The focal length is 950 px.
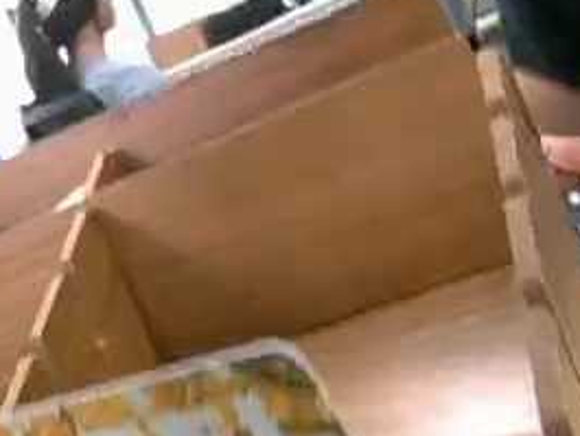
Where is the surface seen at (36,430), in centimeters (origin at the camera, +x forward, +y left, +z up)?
(12.3, 3.4, -2.8)

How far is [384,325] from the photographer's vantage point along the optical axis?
0.763 feet

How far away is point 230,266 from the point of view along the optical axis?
241 mm

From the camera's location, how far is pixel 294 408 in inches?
4.44

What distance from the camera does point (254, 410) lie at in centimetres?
11.4

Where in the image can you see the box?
(366, 204)

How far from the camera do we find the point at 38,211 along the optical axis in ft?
0.878

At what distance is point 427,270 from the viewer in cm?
23.7

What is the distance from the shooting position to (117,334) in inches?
9.05

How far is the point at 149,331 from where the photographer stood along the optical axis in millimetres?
250
